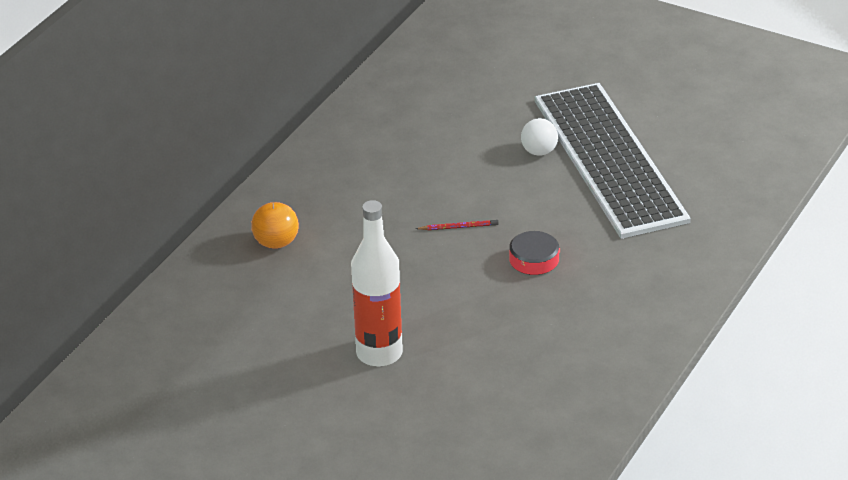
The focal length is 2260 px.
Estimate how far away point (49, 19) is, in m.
3.501
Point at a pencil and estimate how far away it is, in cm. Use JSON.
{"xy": [459, 225], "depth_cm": 393.6}
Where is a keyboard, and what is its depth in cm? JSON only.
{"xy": [612, 161], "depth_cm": 405.2}
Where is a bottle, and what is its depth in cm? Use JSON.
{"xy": [376, 293], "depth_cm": 357.1}
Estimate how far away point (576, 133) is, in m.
4.122
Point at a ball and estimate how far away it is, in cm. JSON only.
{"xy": [539, 137], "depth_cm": 405.4}
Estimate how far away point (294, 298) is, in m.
3.806
